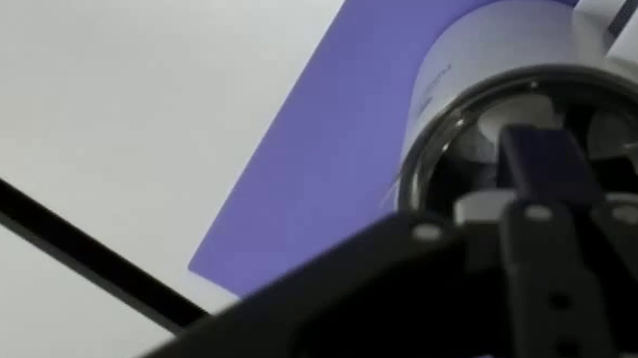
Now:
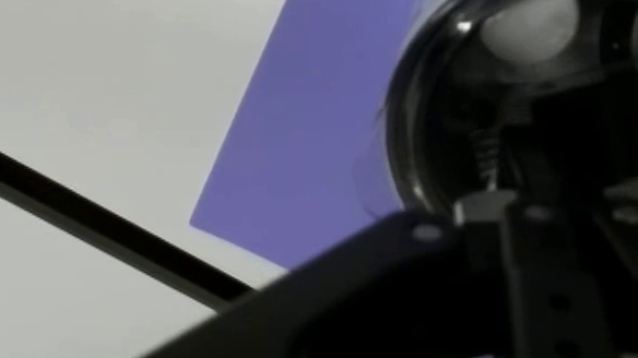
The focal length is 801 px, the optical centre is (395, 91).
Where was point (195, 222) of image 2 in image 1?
[192, 267]
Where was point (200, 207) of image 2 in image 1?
[199, 255]
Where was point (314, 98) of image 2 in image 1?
[312, 164]
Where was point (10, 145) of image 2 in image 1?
[31, 186]
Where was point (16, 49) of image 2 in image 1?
[52, 101]
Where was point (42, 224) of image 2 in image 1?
[47, 260]
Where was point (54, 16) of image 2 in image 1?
[91, 75]
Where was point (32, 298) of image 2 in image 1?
[26, 330]
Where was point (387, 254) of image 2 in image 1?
on the gripper
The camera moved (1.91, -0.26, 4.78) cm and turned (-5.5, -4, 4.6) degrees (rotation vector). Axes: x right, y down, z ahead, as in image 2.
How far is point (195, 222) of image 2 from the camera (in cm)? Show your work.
In image 1: (192, 267)
Lens distortion: small
Without the rotation = (192, 267) rotated by (5.5, 4, -4.6) degrees = (265, 199)
Disparity in x = 265 - 195 = 70 px
Pixels from centre = 265 - 395 = -130 px
Depth = (focal length × move right - pixels from centre × move ahead) / disparity = (801 × 1.91 - (-130) × 4.78) / 70 = (1529.91 - (-621.4)) / 70 = 2151.31 / 70 = 30.7 cm
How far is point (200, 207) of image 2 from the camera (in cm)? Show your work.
In image 1: (199, 255)
Lens distortion: small
Without the rotation = (199, 255) rotated by (5.5, 4, -4.6) degrees = (270, 187)
Disparity in x = 270 - 200 = 70 px
Pixels from centre = 270 - 395 = -125 px
Depth = (focal length × move right - pixels from centre × move ahead) / disparity = (801 × 1.91 - (-125) × 4.78) / 70 = (1529.91 - (-597.5)) / 70 = 2127.41 / 70 = 30.4 cm
